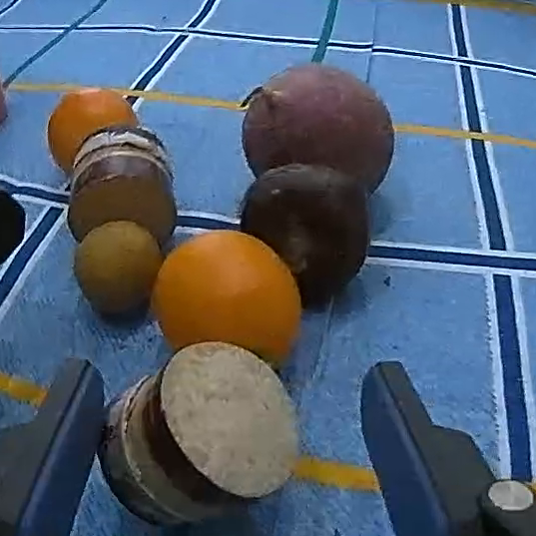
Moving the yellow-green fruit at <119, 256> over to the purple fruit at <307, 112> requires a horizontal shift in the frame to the right.
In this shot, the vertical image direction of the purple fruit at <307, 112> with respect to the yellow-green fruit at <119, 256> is up.
